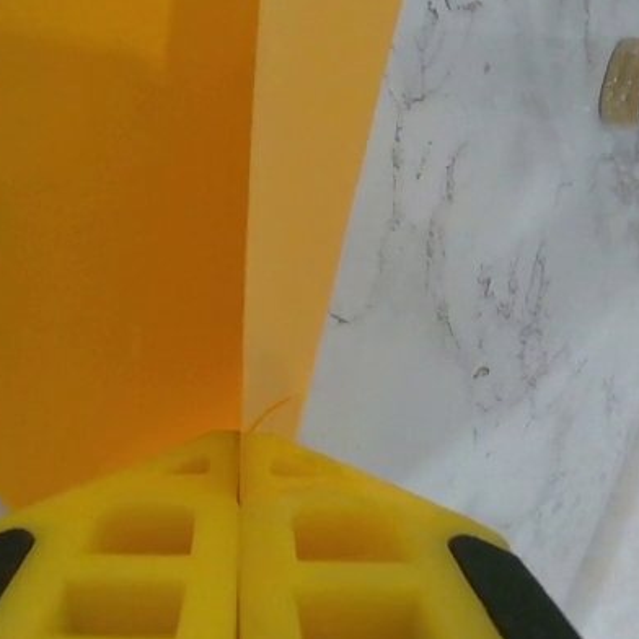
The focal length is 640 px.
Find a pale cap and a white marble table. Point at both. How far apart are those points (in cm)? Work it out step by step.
Pale cap: pixel (628, 82), depth ≈ 26.7 cm
White marble table: pixel (530, 369), depth ≈ 31.0 cm
Gap across the image ≈ 13.0 cm
Depth gap = 31.0 − 26.7 = 4.3 cm
Total distance = √(gap across the image² + depth gap²) = √(13.0² + 4.3²) = 13.7 cm
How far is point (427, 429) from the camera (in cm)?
24.3
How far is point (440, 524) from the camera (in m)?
0.065
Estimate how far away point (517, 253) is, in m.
0.258
